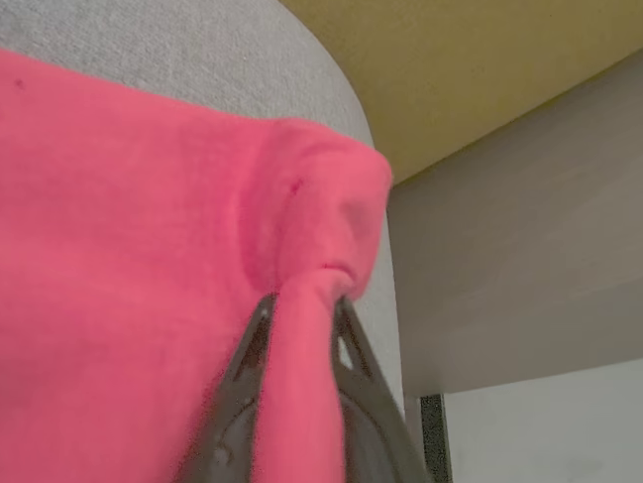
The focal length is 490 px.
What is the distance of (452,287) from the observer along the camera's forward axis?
1.729 feet

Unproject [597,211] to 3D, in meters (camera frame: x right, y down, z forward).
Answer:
(0.243, -0.026, 0.443)

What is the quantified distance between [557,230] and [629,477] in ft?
1.056

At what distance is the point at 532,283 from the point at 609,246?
71 millimetres

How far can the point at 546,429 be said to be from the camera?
24.93 inches

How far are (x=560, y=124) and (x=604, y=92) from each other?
0.045 meters

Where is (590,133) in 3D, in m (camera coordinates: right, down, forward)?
(0.249, -0.099, 0.468)

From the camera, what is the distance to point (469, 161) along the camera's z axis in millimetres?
555

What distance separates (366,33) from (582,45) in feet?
0.598

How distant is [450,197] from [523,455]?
360mm

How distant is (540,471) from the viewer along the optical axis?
618 mm

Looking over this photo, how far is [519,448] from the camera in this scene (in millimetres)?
645

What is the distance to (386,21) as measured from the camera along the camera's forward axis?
0.401 m

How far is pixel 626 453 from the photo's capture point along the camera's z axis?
0.566 metres

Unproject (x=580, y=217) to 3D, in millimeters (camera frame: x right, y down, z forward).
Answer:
(233, -21, 453)

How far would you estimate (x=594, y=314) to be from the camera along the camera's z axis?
0.472 m

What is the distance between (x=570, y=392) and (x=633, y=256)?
28.9 centimetres

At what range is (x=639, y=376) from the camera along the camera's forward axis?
58.5 cm
